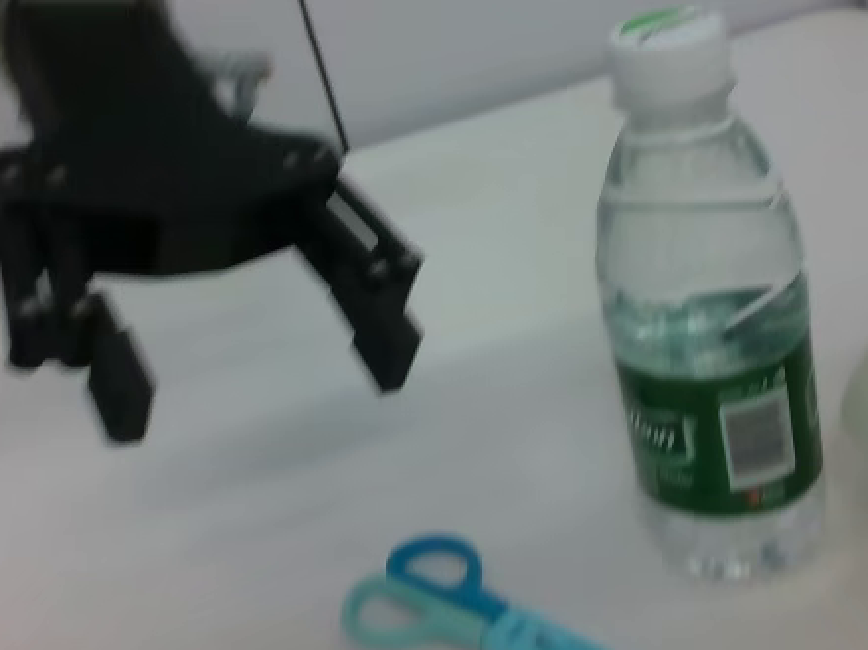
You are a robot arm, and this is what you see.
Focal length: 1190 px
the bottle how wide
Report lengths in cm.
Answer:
5.7
